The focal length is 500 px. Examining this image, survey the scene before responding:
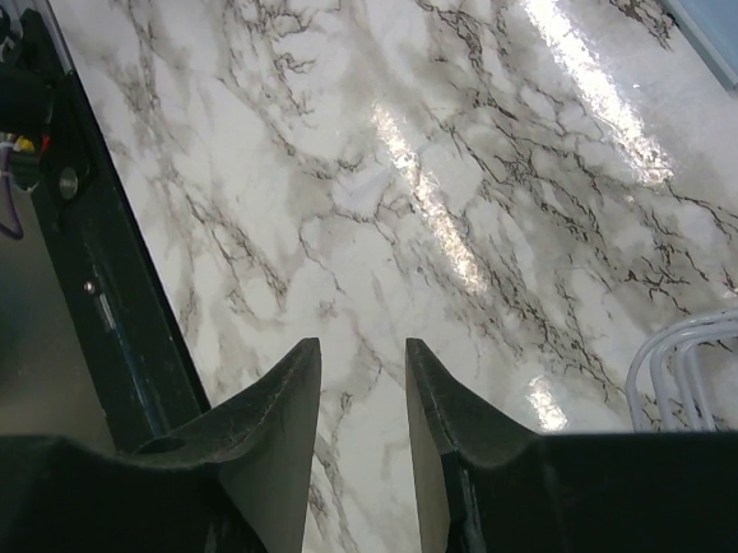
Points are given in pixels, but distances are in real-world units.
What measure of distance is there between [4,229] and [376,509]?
0.511 m

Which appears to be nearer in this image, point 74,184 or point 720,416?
point 720,416

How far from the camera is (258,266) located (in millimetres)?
365

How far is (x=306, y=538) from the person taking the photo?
35.2 cm

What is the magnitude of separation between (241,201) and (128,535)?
13.47 inches

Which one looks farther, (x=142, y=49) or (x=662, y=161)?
(x=142, y=49)

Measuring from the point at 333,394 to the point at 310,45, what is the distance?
23.2cm

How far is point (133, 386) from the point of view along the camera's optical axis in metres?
0.447

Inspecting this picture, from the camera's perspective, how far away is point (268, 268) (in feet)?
1.181

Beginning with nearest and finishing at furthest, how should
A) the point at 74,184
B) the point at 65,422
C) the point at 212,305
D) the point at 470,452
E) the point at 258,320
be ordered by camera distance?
1. the point at 470,452
2. the point at 258,320
3. the point at 212,305
4. the point at 74,184
5. the point at 65,422

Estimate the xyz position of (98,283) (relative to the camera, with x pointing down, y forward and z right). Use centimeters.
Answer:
(0.7, 46.8, -25.1)

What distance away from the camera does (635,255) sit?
0.236 metres

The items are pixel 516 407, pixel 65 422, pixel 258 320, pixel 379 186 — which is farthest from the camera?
pixel 65 422

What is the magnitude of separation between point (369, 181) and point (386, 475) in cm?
18.5

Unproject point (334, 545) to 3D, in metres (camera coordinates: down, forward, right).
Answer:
(0.185, 0.338, -0.024)

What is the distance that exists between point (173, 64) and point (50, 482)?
17.12 inches

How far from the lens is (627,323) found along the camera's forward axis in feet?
0.782

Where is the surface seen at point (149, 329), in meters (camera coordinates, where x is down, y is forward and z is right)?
(0.046, 0.434, -0.189)

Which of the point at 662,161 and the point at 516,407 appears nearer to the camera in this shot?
the point at 662,161

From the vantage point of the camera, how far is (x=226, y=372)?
1.272 ft

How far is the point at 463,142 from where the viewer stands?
0.917ft

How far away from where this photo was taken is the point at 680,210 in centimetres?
22.5

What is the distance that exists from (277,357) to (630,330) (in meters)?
0.229
